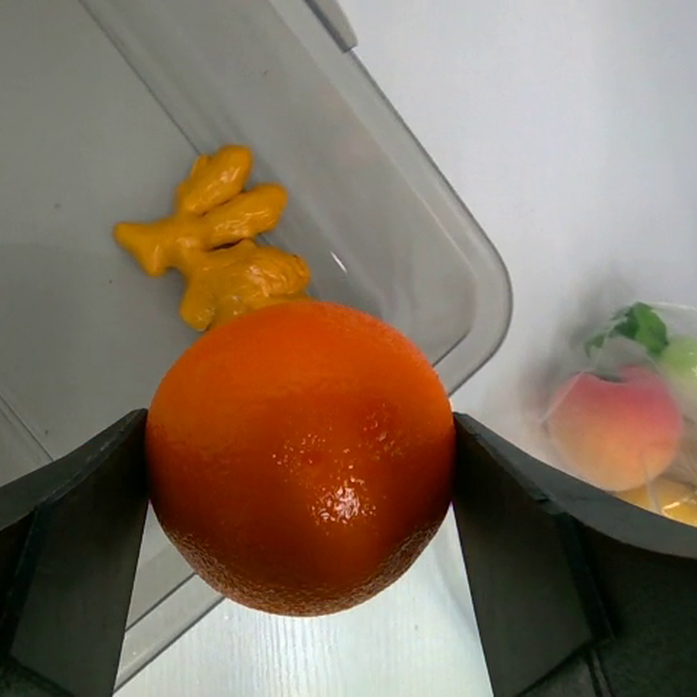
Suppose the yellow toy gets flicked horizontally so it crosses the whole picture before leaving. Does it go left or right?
Right
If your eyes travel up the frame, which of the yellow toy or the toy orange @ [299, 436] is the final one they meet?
The yellow toy
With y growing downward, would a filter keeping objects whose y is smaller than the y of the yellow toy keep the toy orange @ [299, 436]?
No
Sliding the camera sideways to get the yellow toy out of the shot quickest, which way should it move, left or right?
Right
